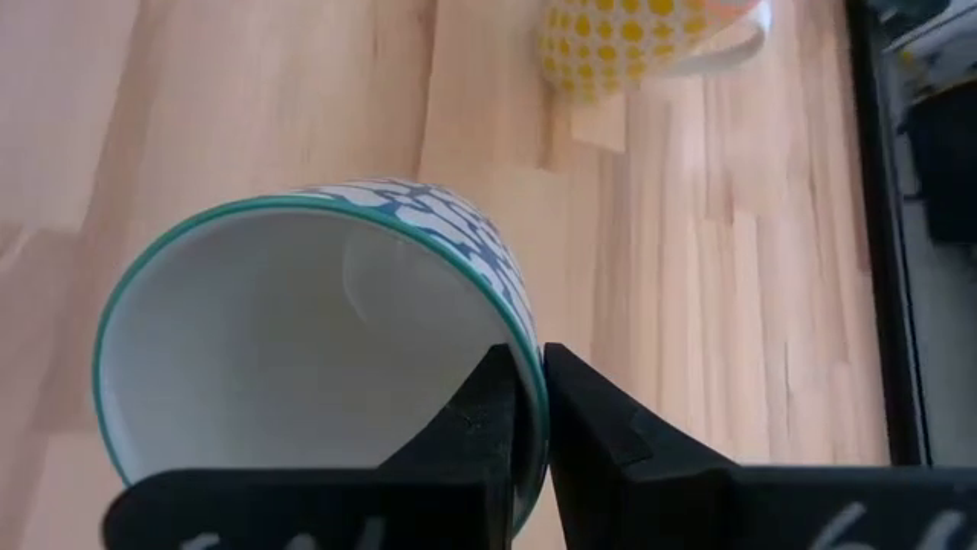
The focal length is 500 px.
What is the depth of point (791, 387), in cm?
35.0
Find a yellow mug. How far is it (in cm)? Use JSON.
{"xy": [612, 40], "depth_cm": 25.4}
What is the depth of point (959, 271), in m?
0.43
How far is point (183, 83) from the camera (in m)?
0.23
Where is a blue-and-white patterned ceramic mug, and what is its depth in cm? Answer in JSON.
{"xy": [307, 315], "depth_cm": 12.9}
